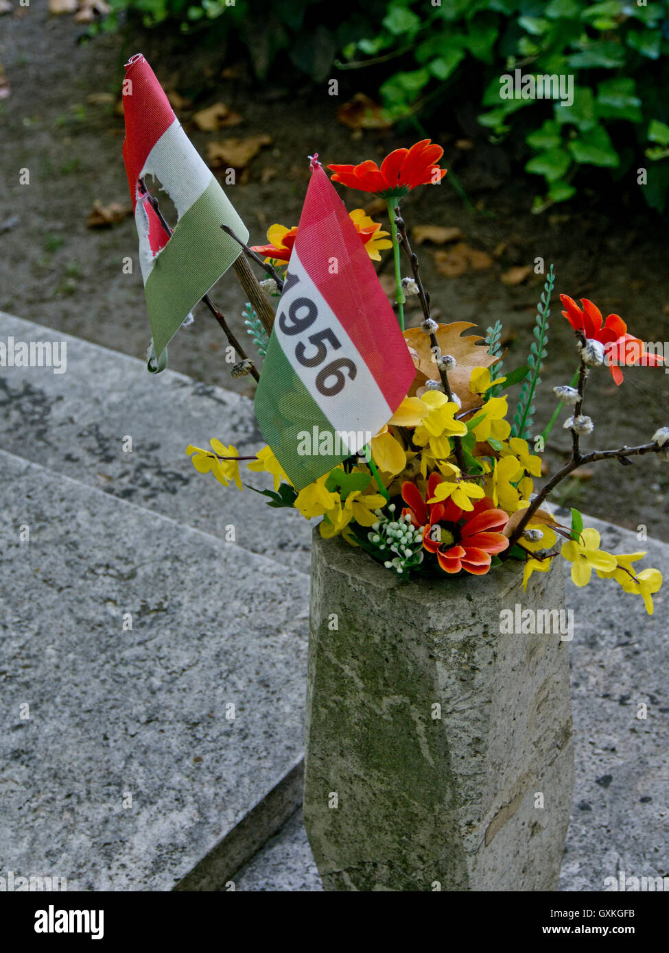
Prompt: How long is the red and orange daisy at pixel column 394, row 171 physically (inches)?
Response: Approximately 2.8 inches

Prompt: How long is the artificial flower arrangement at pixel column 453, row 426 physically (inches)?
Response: Approximately 14.7 inches

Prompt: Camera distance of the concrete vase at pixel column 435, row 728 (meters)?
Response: Approximately 1.025 meters

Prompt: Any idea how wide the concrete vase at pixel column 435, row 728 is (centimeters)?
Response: Approximately 19.8 centimeters

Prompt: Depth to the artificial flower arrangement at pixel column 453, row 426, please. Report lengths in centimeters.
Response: Approximately 94.3 centimeters

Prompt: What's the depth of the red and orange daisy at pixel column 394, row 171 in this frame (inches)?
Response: Approximately 37.4 inches

